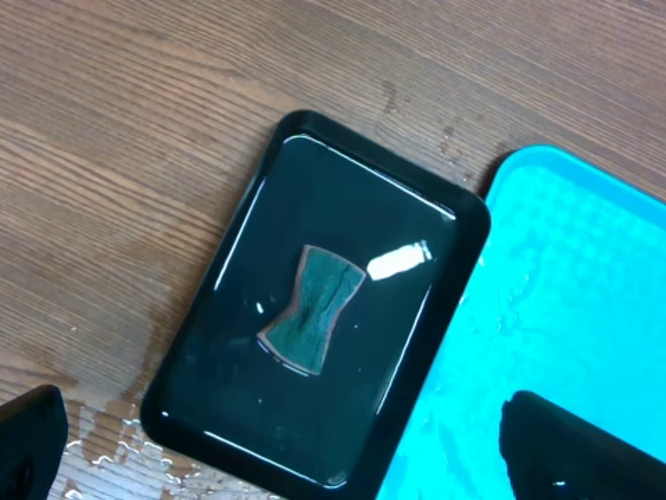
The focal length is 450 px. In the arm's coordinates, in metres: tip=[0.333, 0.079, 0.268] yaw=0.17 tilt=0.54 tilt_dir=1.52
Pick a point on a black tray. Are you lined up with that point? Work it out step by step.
Black tray: pixel (242, 346)
Where the gripper would land: (239, 317)
Offset right in the image ≈ 0.003 m
Offset up in the image ≈ -0.024 m
Image right, in the arm's axes = (cos(yaw), sin(yaw)) = (cos(0.17), sin(0.17)) = (0.986, 0.169)
Image up, in the arm's axes = (-sin(yaw), cos(yaw)) = (-0.169, 0.986)
Move = offset right × image right + offset up × image up = 0.003 × (0.986, 0.169) + (-0.024) × (-0.169, 0.986) = (0.007, -0.023) m
Target = tip + move = (0.333, 0.079) + (0.007, -0.023) = (0.340, 0.056) m
Distance to move = √(0.007² + (-0.023)²) = 0.024 m
Lined up (within 0.02 m)? 0.024 ≥ 0.02, so no
